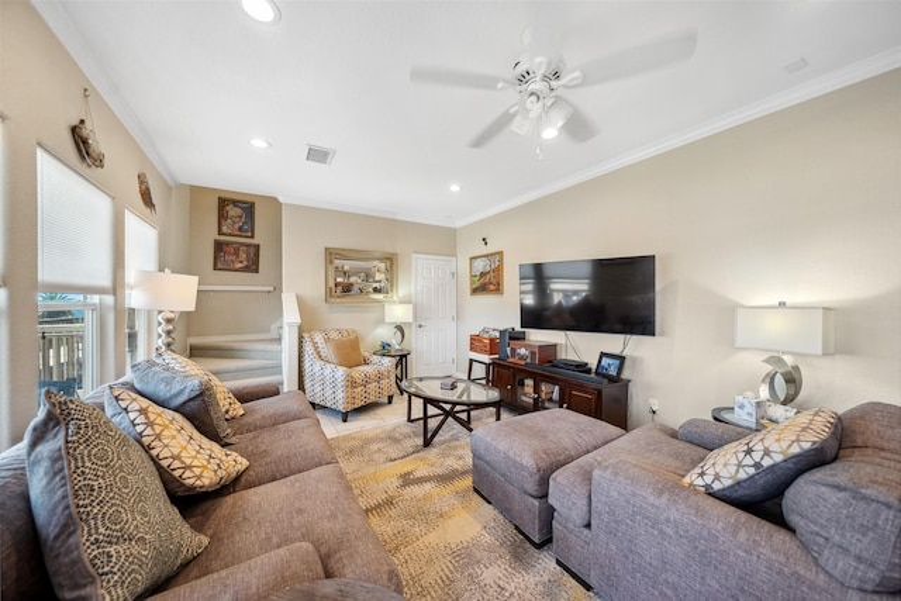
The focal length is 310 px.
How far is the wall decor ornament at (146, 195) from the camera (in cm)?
262.3
